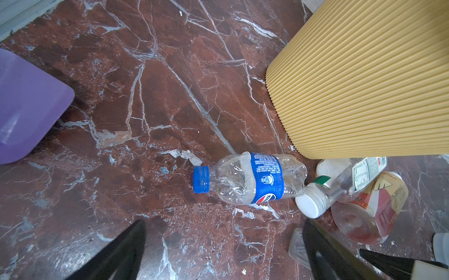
To push the crushed blue-labelled bottle near [248, 178] closer to the purple scoop near [38, 111], which way in the camera image should the gripper shove it, right or left?
Answer: Left
Suppose this picture is shown in an ordinary, unmirrored preview. Does the purple scoop near [38, 111] appear on the left or right side of the crushed blue-labelled bottle near [248, 178]?
Answer: Left
